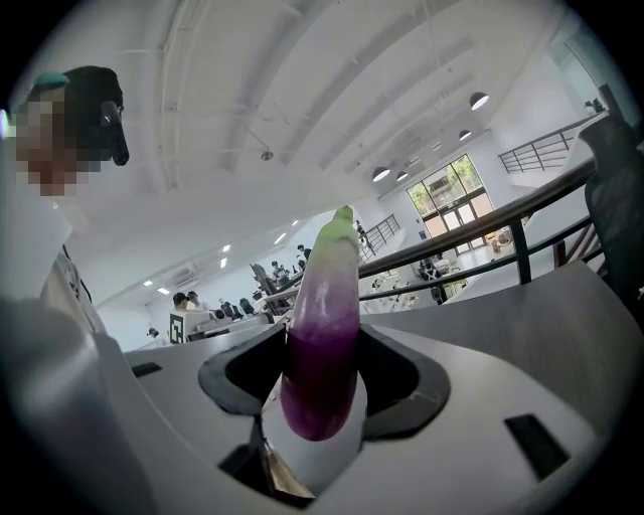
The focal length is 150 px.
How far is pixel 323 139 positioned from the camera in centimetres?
343.4

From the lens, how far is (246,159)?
2606 mm

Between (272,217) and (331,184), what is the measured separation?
264.6 cm

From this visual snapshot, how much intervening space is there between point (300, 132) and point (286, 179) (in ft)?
3.934

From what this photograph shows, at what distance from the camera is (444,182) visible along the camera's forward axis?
17.950 feet

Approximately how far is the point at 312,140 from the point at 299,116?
852mm

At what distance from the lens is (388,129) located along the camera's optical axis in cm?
390.4

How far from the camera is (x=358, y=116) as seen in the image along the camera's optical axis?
3092 mm

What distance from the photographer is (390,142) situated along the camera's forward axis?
465.6cm

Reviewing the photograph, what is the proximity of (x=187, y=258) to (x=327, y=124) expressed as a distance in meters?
3.951

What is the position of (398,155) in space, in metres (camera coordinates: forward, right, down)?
(5.290, 3.103, -3.931)

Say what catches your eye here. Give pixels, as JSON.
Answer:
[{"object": "eggplant", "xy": [323, 323]}]

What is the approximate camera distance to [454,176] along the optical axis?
509.3 centimetres

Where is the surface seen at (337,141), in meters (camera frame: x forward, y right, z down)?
(3.750, 0.390, -3.097)

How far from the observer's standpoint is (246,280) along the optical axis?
20.814ft

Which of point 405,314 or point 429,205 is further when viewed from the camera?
point 429,205

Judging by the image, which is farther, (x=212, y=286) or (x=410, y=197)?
(x=410, y=197)

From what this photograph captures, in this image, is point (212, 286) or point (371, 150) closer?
point (371, 150)
